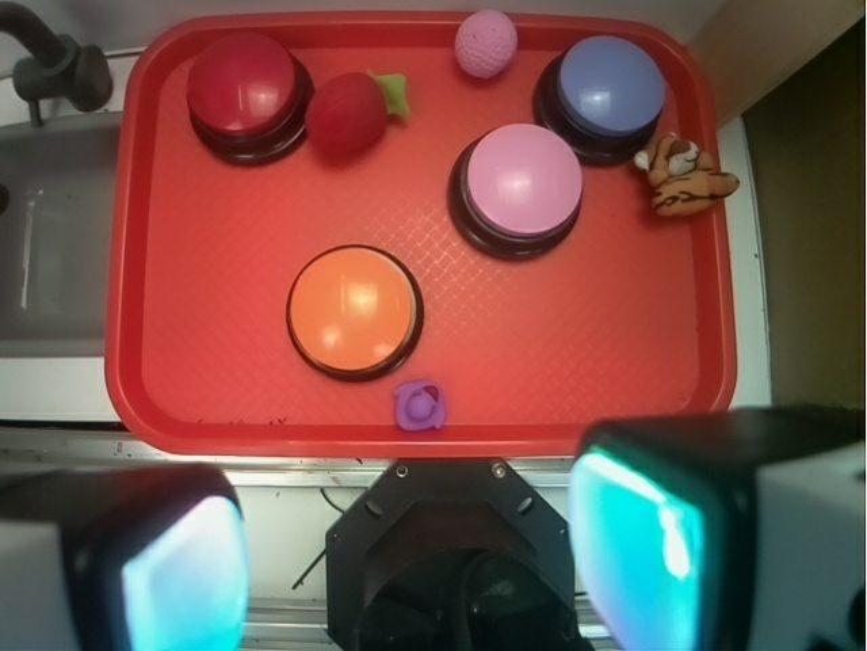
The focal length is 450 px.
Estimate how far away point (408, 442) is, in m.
0.27
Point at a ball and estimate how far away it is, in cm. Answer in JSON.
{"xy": [485, 45], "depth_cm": 27.9}
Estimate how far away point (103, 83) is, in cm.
29.7
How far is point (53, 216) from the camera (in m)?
0.30
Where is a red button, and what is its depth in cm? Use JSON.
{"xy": [243, 91], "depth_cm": 27.5}
